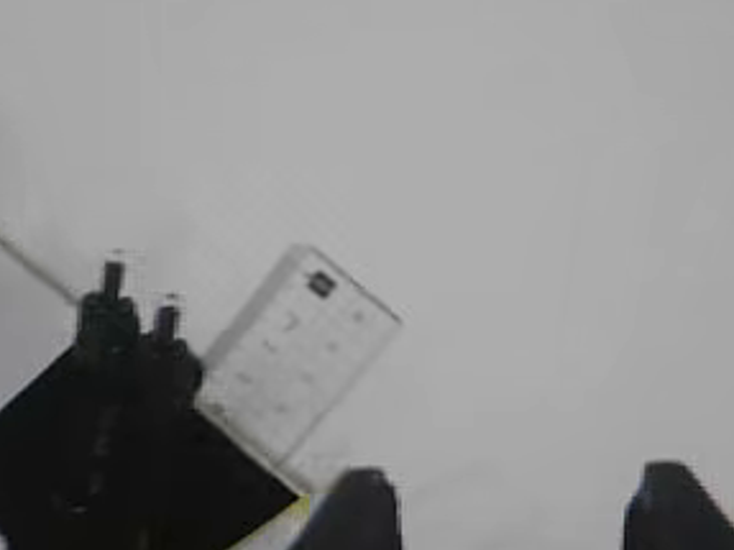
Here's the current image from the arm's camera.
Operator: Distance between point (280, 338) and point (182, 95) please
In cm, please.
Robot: 20.8 centimeters.
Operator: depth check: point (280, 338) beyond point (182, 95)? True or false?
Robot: False.
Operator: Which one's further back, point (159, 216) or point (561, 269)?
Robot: Point (561, 269).
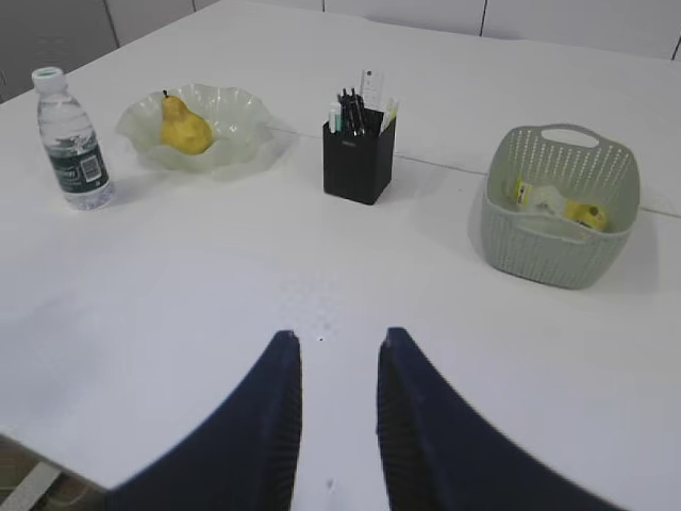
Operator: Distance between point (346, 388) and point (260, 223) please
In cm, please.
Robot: 26.8 centimeters.
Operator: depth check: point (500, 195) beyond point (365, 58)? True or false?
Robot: False.
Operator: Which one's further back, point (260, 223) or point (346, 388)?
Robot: Point (260, 223).
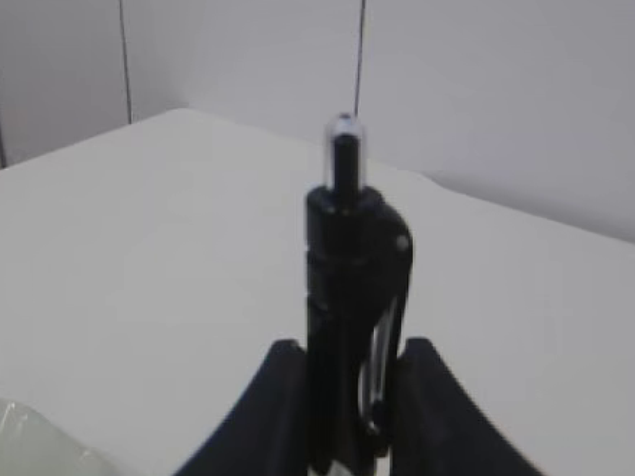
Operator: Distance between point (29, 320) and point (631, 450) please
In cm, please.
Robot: 47.7 centimeters.
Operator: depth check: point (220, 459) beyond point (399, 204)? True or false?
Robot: False.
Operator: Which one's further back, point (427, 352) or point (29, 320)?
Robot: Point (29, 320).
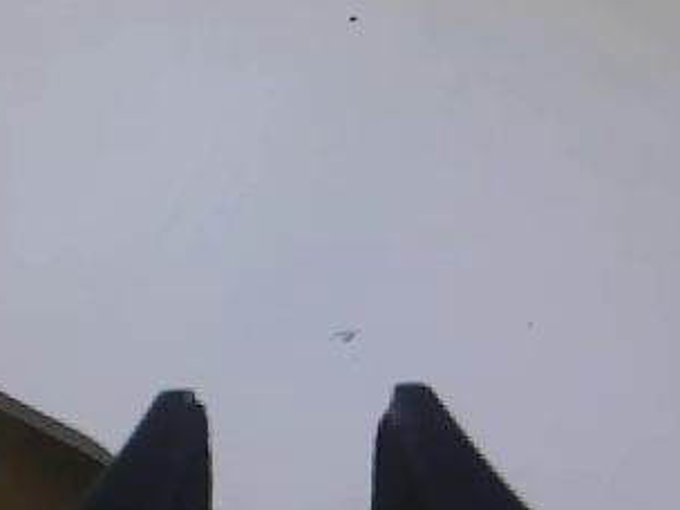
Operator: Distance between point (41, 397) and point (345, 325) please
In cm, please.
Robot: 10.7 centimeters.
